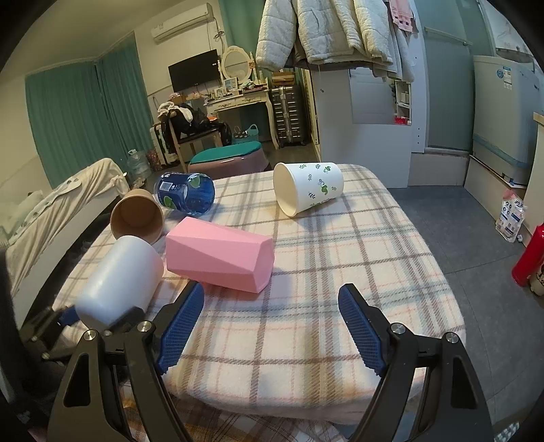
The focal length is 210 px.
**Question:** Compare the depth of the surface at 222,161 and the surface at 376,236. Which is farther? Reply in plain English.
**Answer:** The surface at 222,161 is the farther one.

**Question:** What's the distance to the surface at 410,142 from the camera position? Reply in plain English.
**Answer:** Roughly 1026 millimeters.

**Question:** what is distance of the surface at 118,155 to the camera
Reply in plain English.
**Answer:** Roughly 2792 millimeters from the viewpoint.

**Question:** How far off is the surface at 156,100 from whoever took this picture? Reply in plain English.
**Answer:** That's 2338 millimeters.

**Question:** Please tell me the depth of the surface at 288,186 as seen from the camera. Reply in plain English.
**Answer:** It's 263 millimeters away.

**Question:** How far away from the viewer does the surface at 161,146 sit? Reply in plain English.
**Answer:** It's roughly 2412 millimeters from the lens.

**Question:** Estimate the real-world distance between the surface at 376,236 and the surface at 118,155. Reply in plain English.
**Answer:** That's roughly 4029 millimeters.

